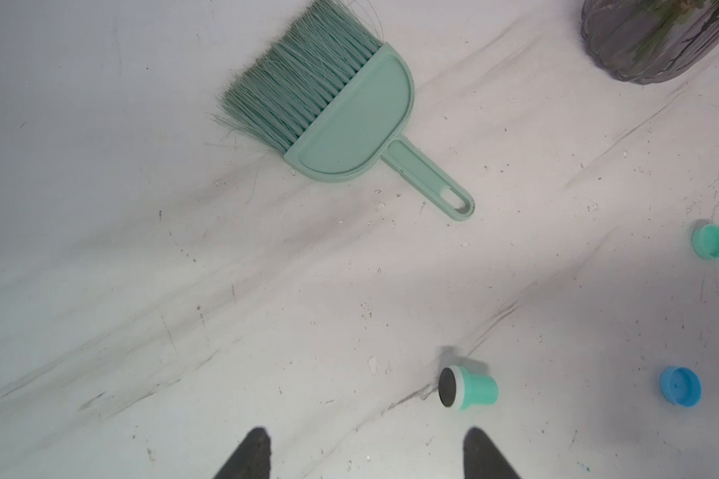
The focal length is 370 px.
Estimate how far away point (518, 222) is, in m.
0.28
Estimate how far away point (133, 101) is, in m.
0.27
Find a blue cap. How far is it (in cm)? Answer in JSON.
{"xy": [679, 384], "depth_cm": 27.3}
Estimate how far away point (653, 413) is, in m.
0.27
